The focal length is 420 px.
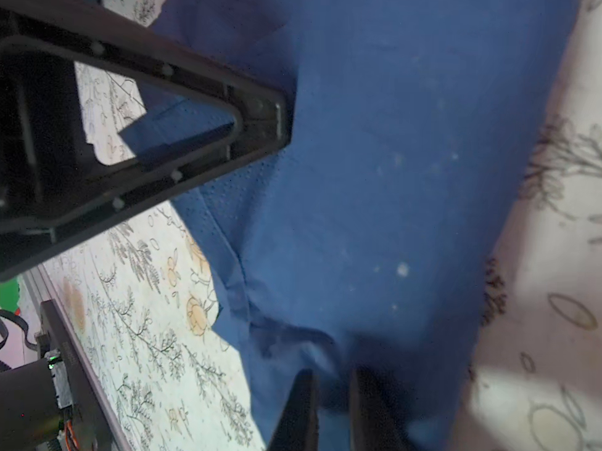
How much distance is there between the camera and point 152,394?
0.842 feet

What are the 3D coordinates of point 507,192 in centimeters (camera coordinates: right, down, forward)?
(3.7, -0.6, 7.2)

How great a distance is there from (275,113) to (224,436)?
140mm

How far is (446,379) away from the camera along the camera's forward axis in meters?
0.089

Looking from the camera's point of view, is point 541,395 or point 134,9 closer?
point 541,395

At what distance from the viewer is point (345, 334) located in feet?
0.341

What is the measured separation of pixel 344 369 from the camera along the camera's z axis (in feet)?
0.345

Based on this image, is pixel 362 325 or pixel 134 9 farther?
pixel 134 9

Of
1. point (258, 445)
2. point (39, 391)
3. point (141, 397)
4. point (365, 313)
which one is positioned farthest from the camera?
point (39, 391)

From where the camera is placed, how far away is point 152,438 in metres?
0.269

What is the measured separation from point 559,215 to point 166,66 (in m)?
0.090

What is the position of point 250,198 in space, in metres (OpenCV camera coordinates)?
(-0.015, -0.009, 0.129)

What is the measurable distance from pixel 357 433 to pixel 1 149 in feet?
0.306

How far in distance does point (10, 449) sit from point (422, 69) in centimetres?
42.6

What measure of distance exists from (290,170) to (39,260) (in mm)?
62

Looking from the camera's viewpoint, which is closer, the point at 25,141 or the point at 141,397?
the point at 25,141

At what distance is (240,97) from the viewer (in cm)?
10.6

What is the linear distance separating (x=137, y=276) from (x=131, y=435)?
0.111 m

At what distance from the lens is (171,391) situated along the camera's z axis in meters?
0.234

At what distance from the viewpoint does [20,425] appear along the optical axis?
37.2 cm

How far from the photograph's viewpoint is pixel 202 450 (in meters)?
0.212

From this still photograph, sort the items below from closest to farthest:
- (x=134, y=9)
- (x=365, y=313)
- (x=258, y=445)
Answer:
(x=365, y=313), (x=258, y=445), (x=134, y=9)

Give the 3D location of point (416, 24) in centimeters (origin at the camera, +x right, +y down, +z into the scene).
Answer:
(2.2, -3.6, 7.3)
